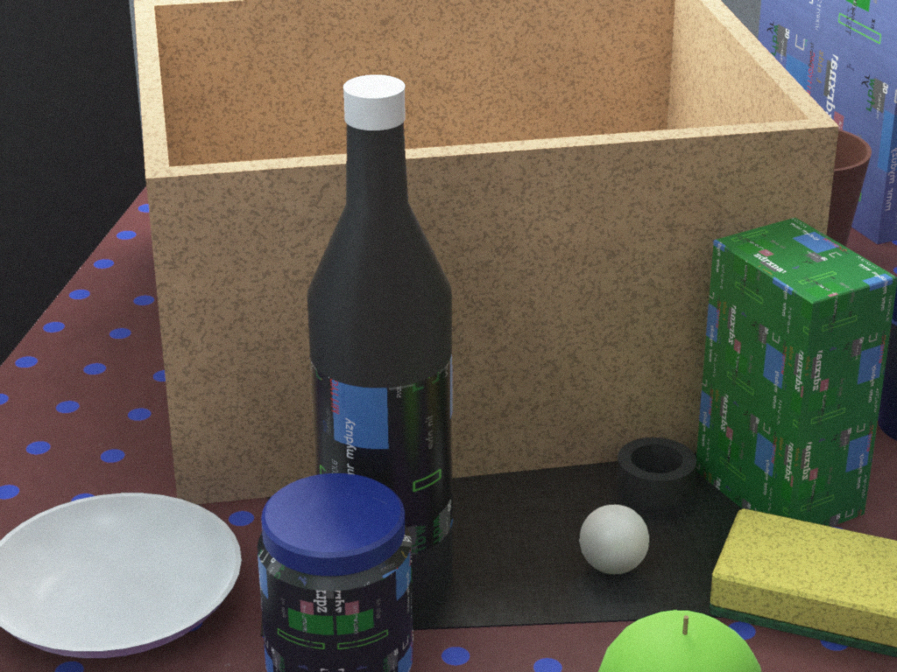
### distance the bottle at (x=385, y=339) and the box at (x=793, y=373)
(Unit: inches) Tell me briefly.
I'd say 9.7 inches.

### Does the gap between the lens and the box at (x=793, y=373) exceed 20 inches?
yes

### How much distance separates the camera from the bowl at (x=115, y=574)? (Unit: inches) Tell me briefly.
About 39.8 inches.

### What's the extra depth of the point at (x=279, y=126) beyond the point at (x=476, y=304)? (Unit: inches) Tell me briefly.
It's 9.1 inches deeper.

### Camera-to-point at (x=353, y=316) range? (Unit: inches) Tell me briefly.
Roughly 35.0 inches from the viewpoint.

